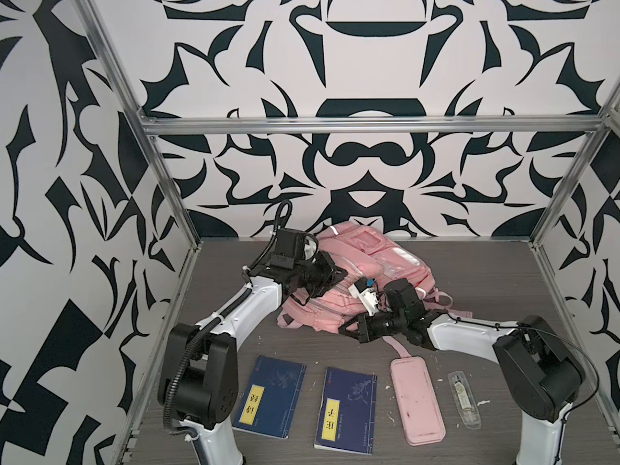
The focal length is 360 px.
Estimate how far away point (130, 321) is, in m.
0.94
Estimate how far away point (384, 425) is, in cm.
85.8
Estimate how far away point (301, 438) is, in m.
0.83
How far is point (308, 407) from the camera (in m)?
0.88
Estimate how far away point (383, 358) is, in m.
0.96
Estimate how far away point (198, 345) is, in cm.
52.9
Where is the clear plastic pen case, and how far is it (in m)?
(468, 410), 0.865 m
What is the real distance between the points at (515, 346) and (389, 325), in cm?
32.3
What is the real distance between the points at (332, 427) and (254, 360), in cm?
26.5
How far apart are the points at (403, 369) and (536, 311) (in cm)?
44.3
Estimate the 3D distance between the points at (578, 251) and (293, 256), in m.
0.87
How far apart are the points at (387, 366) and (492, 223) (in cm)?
65.6
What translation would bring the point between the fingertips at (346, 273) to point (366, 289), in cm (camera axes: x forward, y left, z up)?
-6.1, -4.9, -3.9
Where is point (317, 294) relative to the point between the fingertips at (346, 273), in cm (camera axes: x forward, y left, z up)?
-6.4, 6.6, -5.0
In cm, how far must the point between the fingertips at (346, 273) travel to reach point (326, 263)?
10.8
